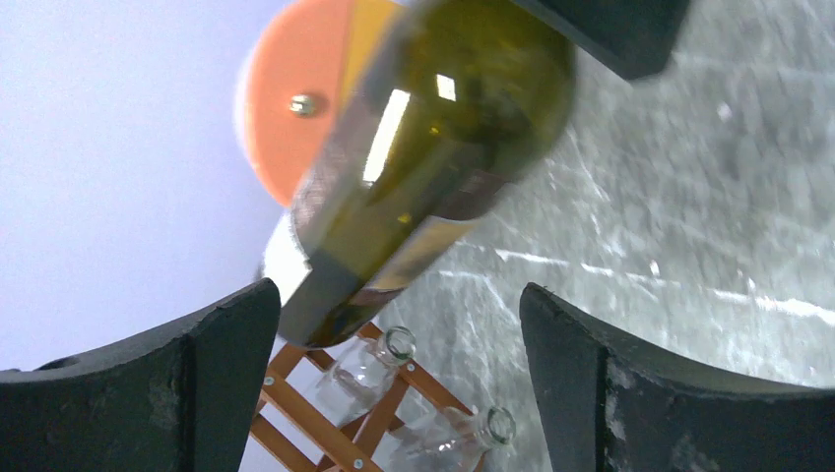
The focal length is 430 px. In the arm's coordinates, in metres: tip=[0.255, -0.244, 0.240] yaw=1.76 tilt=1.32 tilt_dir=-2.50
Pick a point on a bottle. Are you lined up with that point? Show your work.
Bottle: at (453, 118)
Where the gripper would land if lowered vertically: (724, 301)
Offset right in the image ≈ 0.034 m, ignoring height (the point only appears left of the landing spot because of the viewpoint)
Offset up in the image ≈ 0.050 m
Image right, in the arm's axes = (cos(yaw), sin(yaw)) = (cos(1.76), sin(1.76)) = (-0.188, 0.982)
Image up, in the arm's axes = (-sin(yaw), cos(yaw)) = (-0.982, -0.188)
Move = offset right × image right + offset up × image up = 0.034 × (-0.188, 0.982) + 0.050 × (-0.982, -0.188) = (-0.055, 0.024) m
New position = tip + move = (0.255, -0.244) + (-0.055, 0.024) = (0.200, -0.220) m
Distance to move = √((-0.055)² + 0.024²) = 0.060 m
Lined up (within 0.02 m)? 0.060 ≥ 0.02, so no
